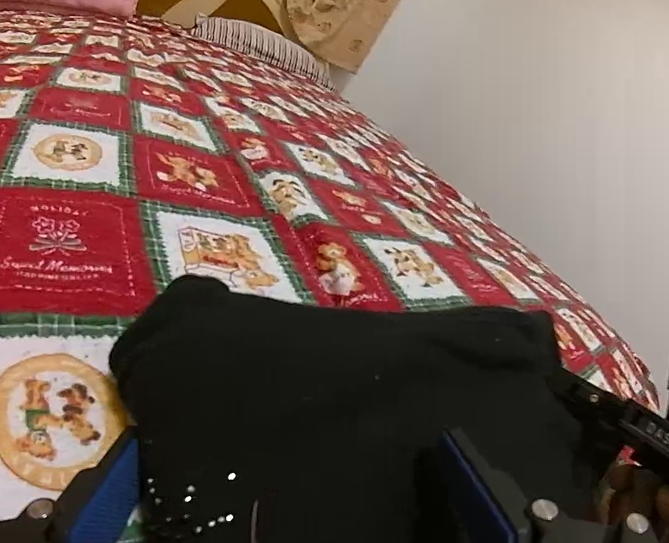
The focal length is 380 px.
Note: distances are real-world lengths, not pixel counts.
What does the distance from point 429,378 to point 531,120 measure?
168.9cm

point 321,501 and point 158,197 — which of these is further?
point 158,197

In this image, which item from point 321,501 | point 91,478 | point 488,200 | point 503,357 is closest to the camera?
point 91,478

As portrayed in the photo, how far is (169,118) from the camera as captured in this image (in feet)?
1.033

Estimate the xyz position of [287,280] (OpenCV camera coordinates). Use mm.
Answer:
(-27, 5, 218)

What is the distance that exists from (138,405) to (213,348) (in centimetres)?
3.1

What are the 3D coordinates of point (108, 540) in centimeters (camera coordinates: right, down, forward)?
(-5.3, 6.3, 5.9)

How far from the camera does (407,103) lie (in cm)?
192.1

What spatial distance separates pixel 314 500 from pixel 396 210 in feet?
1.180

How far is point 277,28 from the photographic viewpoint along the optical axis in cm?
146.6

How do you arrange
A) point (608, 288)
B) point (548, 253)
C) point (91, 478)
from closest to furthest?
point (91, 478) → point (608, 288) → point (548, 253)

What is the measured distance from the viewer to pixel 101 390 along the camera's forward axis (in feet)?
0.340

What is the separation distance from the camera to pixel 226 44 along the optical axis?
3.819 feet

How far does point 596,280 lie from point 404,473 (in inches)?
58.43

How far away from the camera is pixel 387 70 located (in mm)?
1907

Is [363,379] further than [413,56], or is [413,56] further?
[413,56]

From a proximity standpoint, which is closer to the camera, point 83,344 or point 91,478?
point 91,478

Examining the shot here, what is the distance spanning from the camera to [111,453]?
0.076 m

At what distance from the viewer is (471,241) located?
516 millimetres

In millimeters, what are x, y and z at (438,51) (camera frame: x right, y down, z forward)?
(601, -1236, 1764)

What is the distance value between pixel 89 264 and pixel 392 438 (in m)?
0.148

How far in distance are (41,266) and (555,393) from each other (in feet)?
0.968

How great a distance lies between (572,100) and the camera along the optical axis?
1.262m
